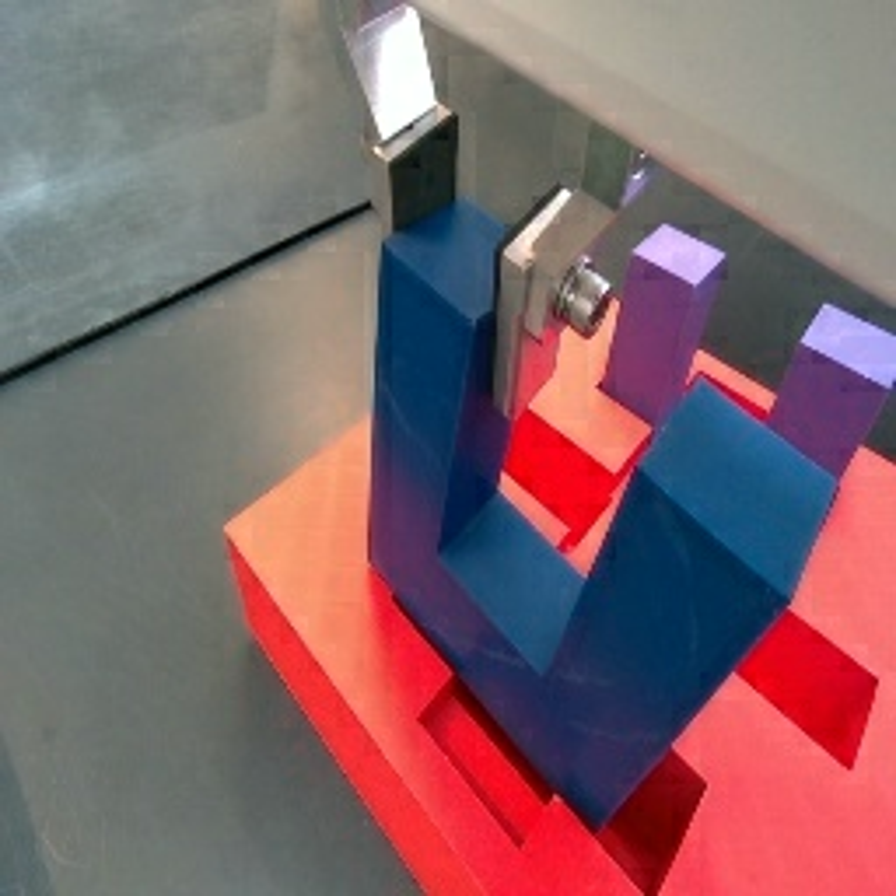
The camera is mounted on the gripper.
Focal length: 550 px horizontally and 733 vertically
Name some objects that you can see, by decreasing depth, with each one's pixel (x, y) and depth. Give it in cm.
purple block: [673, 278], 22.4 cm
purple block: [834, 386], 19.5 cm
red board with slots: [782, 785], 16.2 cm

